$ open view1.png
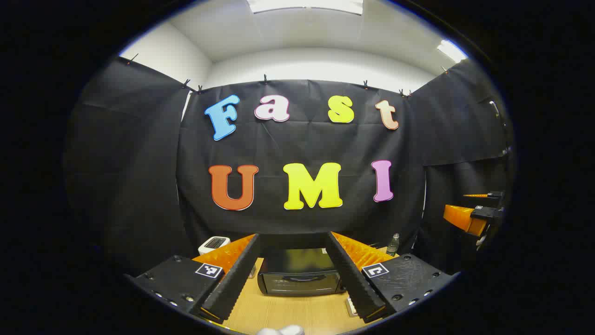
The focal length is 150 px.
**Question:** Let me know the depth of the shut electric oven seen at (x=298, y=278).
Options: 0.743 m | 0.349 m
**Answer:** 0.349 m

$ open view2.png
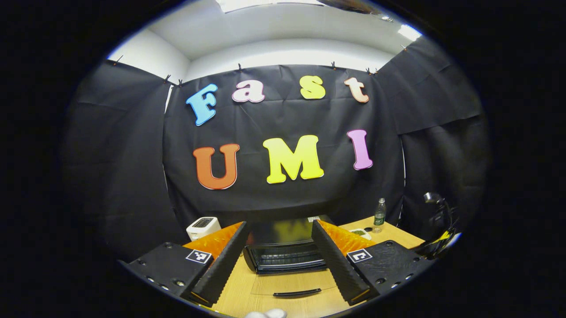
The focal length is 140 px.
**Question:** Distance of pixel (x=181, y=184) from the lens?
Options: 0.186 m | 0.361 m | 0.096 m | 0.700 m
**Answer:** 0.700 m

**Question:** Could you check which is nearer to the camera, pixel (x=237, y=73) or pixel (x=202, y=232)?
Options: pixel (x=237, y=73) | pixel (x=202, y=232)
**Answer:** pixel (x=202, y=232)

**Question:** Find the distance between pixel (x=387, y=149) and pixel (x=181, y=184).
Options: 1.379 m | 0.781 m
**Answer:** 1.379 m

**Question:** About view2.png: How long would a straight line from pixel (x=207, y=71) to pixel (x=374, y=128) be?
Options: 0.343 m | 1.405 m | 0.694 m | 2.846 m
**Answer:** 1.405 m

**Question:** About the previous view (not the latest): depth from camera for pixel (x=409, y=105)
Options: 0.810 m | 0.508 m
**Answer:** 0.810 m

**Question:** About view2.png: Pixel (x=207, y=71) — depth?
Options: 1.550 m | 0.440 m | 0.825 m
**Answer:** 0.825 m

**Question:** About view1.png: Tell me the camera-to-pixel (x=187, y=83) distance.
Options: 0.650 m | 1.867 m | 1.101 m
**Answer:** 0.650 m

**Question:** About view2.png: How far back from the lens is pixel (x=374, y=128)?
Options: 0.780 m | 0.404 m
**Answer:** 0.780 m

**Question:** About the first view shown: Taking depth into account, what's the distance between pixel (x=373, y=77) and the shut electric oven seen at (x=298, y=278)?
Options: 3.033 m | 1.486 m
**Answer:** 1.486 m

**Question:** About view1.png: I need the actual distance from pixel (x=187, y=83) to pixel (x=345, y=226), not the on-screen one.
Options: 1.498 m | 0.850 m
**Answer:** 1.498 m

